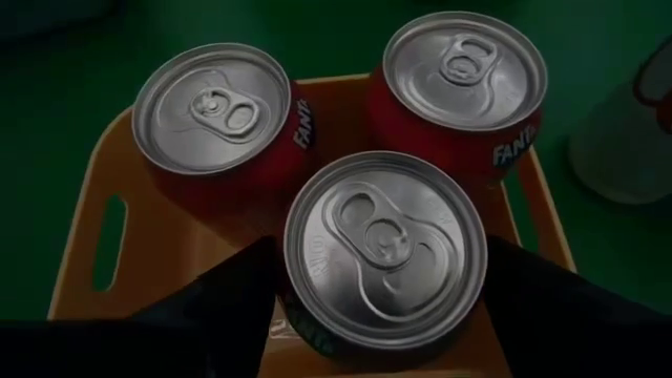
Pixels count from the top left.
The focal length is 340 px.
Question: The yellow bin at column 85, row 252 stays put; to reach it, must the red can at column 385, row 253 move farther from the camera or closer to it?
Answer: farther

Question: If the robot picked up the yellow bin at column 85, row 252, which horizontal direction would it need to carry it to reach the red can at column 385, row 253?
Answer: right

